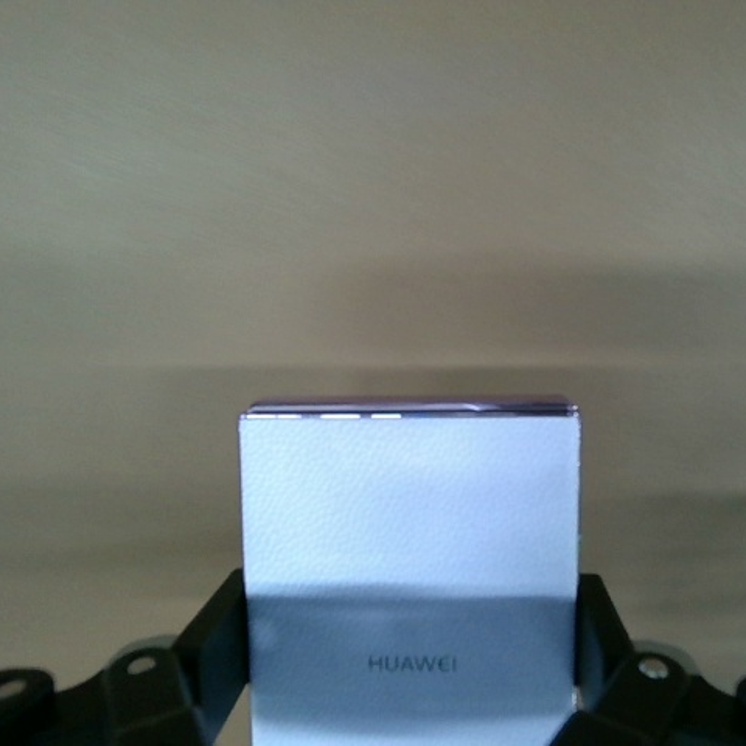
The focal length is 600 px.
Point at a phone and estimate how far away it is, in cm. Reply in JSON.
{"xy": [412, 527], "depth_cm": 12.9}
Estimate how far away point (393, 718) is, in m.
0.132
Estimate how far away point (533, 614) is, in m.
0.131
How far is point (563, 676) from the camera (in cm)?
13.3
